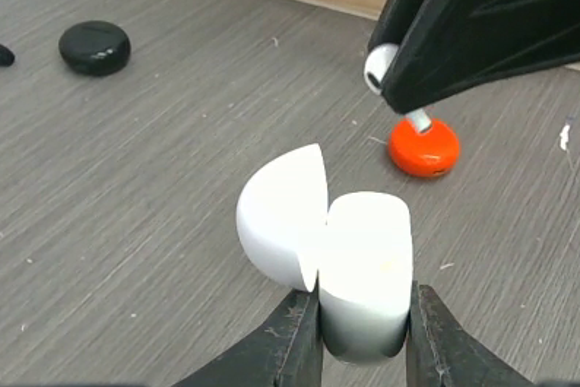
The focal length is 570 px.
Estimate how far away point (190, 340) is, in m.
0.301
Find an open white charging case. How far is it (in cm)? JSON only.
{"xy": [365, 263], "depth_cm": 12.3}
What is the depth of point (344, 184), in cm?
38.4
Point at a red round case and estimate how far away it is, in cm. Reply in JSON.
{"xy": [422, 148], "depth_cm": 39.0}
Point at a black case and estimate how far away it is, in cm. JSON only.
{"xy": [94, 47], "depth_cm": 41.0}
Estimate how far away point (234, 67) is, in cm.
44.5
